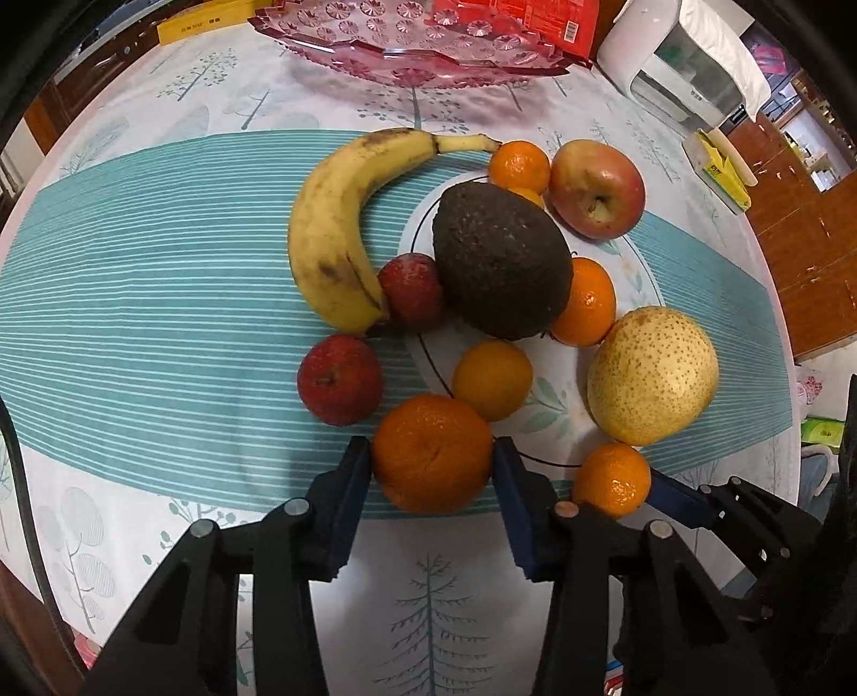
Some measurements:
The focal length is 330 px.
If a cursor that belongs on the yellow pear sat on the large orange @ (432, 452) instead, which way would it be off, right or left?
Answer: left
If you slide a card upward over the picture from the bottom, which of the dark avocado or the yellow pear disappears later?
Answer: the dark avocado
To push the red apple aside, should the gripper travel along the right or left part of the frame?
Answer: right
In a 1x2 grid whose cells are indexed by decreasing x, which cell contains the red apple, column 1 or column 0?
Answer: column 0
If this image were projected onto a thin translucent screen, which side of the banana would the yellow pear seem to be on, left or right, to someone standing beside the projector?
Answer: right
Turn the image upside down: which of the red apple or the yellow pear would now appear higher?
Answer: the yellow pear
